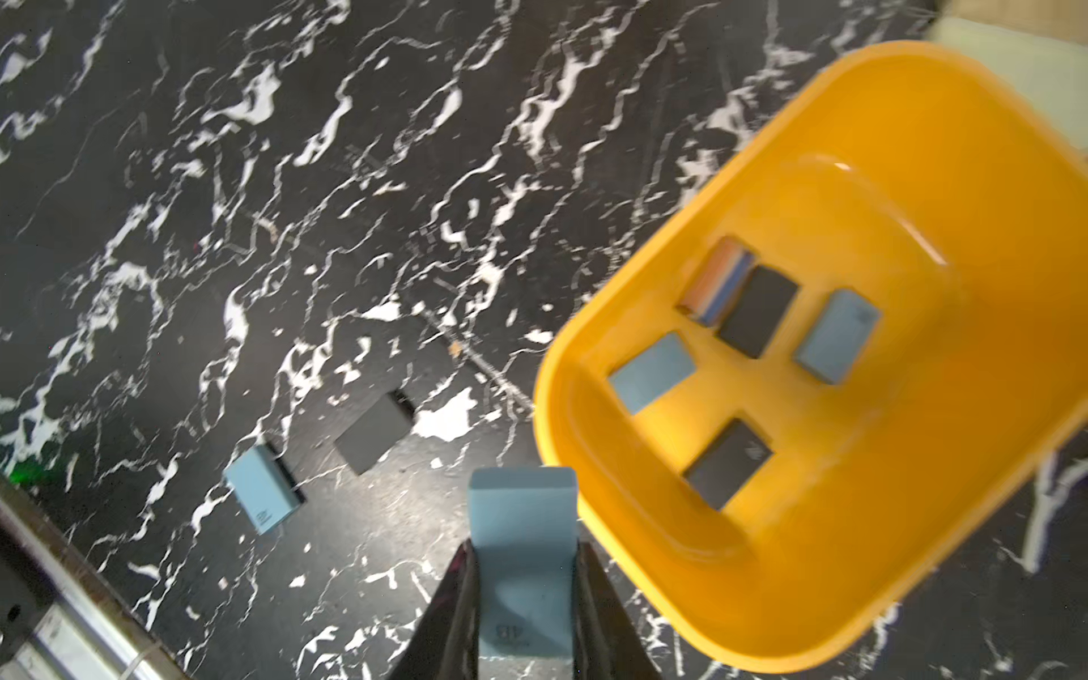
Direction check: does moving the blue eraser at pixel (266,497) to the black eraser at pixel (738,451) mean going left or right in the image?

right

From this view, does the dark eraser at pixel (746,331) appear narrower than 4 centimeters? Reply YES or NO.

YES

what sideways direction should the dark eraser at pixel (746,331) move in to be centred in the image horizontally?

left

Does the black eraser at pixel (738,451) need to move down or up in the image so that it reaches the dark eraser at pixel (746,331)?

up

in the photo, does the dark eraser at pixel (746,331) have to go down or up to get to the blue eraser at pixel (266,497)?

down

